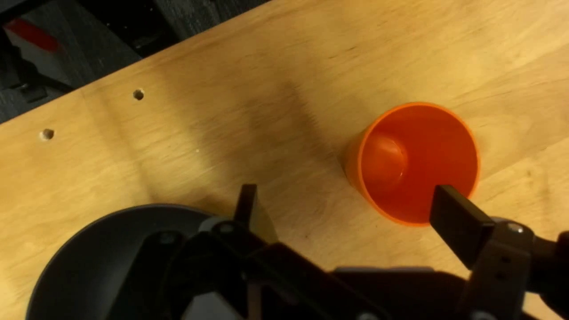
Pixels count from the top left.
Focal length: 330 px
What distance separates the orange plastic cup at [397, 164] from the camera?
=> The depth is 266 mm.
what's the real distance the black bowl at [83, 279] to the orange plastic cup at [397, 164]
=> Best guess: 252 mm.
